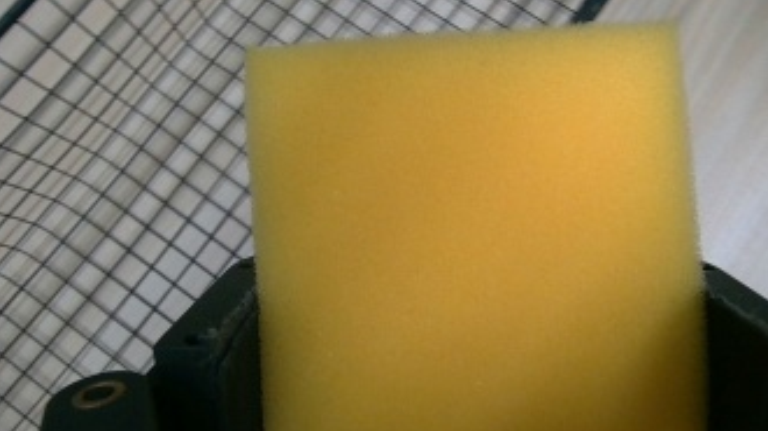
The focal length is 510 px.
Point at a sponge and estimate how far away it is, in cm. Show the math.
Pixel: (478, 283)
Opposite edges: (262, 298), (698, 273)
Apparent span = √((698 - 262)² + (298 - 273)²) = 437 px
Physical span ≈ 6.7 cm
Distance = focal length · physical span / apparent span = 510 · 6.7 / 437 = 7.8 cm
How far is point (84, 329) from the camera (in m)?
0.218
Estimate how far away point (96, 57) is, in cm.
23.4
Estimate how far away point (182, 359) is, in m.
0.065
